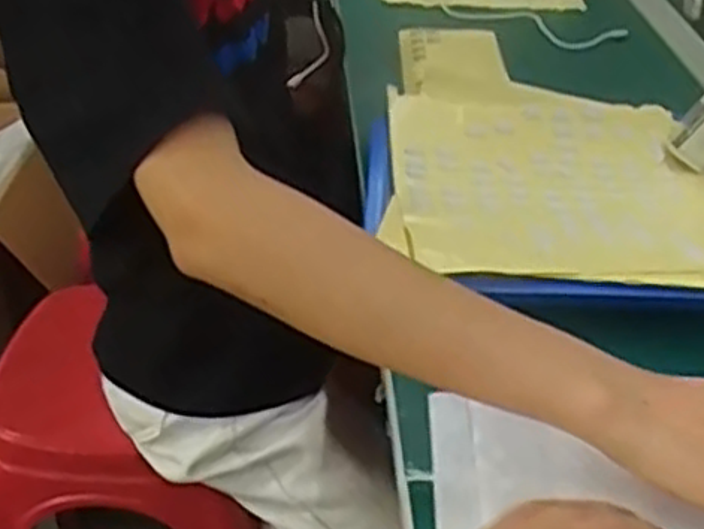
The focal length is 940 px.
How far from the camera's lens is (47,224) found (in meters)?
1.41

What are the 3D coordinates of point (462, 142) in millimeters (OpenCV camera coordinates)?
(89, -98, 760)

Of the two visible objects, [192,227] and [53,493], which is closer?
[192,227]

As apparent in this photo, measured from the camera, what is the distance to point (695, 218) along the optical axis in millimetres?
682

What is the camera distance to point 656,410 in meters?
0.46

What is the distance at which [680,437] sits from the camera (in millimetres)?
448

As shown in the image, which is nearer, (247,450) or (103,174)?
(103,174)

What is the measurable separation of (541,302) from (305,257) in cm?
16.9

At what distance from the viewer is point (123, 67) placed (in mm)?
519

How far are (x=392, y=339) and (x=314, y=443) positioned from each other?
0.38 m

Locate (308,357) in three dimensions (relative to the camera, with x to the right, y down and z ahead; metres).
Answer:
(-0.036, 0.077, 0.776)

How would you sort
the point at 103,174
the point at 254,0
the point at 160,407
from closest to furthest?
the point at 103,174
the point at 254,0
the point at 160,407

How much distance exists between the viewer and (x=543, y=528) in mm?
432

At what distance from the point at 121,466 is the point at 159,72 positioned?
1.738 feet

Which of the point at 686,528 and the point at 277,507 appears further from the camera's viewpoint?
the point at 277,507

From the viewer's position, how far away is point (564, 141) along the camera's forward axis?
0.78 m

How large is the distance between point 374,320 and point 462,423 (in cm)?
9.4

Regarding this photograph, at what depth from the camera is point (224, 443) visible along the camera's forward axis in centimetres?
84.3

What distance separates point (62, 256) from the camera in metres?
1.47

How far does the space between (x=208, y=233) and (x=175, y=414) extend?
385 mm

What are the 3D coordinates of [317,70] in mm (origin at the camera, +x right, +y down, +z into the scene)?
(-47, -265, 1308)

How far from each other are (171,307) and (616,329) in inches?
13.89

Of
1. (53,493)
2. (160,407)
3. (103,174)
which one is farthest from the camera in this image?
(53,493)
